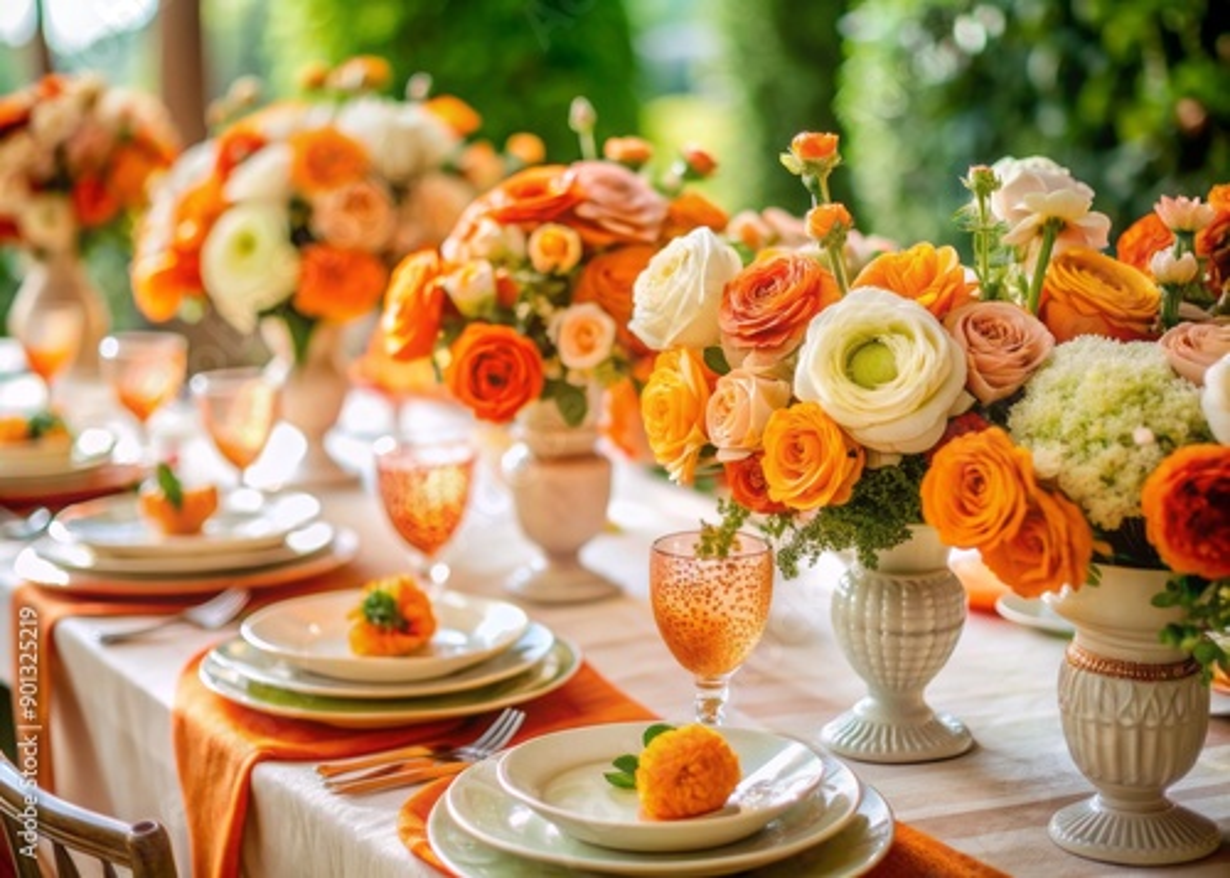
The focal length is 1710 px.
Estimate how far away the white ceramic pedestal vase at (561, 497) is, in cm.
188.4
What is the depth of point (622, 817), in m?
1.18
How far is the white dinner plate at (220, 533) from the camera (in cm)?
205.9
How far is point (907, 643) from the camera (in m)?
1.37
